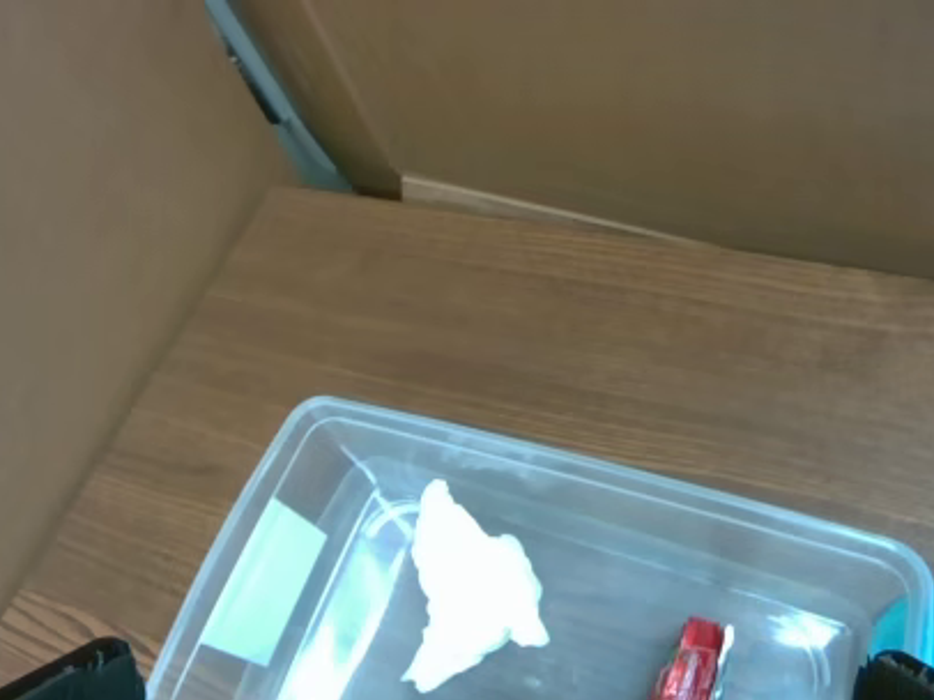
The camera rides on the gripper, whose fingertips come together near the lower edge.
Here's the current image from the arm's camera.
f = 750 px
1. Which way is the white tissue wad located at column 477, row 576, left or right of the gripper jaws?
Left.
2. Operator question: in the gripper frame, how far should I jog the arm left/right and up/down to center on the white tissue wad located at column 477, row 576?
1.2 cm to the left; 17.6 cm down.
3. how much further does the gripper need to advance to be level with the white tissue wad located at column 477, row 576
24.5 cm.
